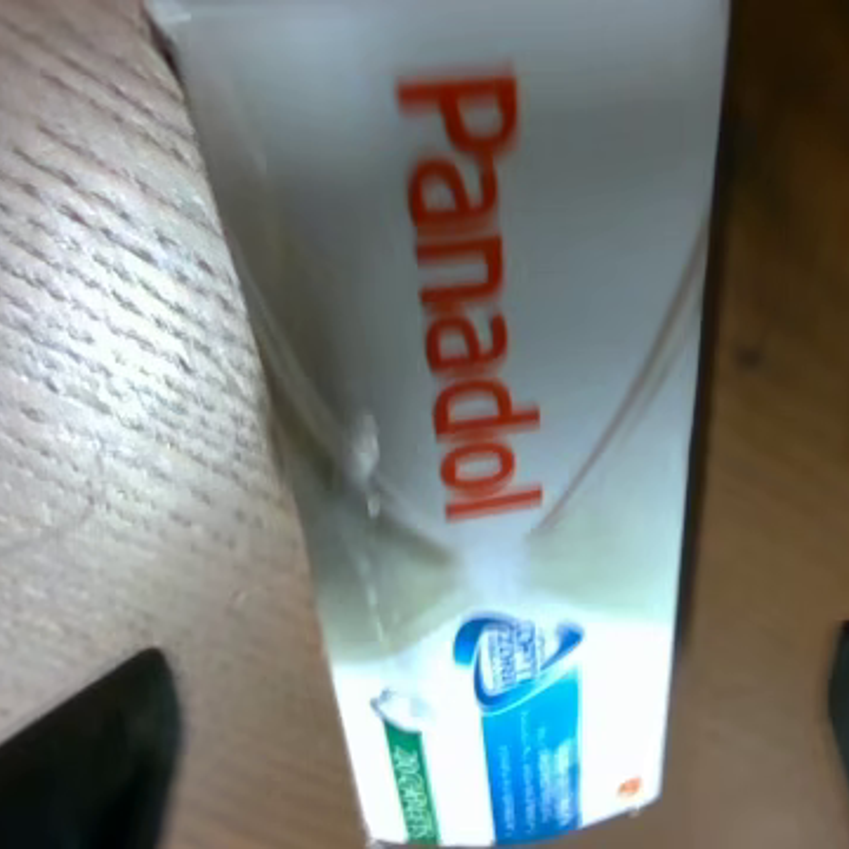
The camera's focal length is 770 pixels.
Distance from the fingertips to the Panadol box seen at (472,237): 2.2 inches.
